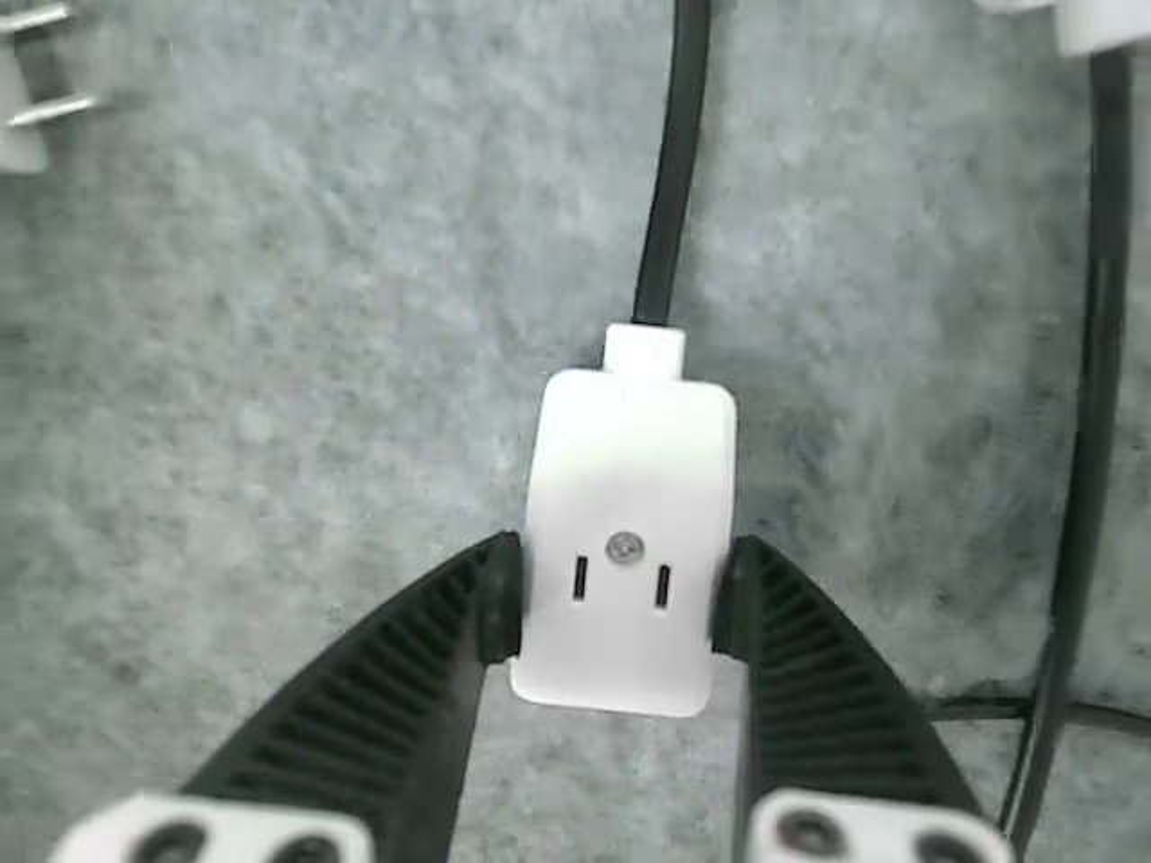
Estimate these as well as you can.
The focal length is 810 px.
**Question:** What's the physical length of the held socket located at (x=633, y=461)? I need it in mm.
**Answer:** 57 mm

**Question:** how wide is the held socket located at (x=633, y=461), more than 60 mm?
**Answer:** no

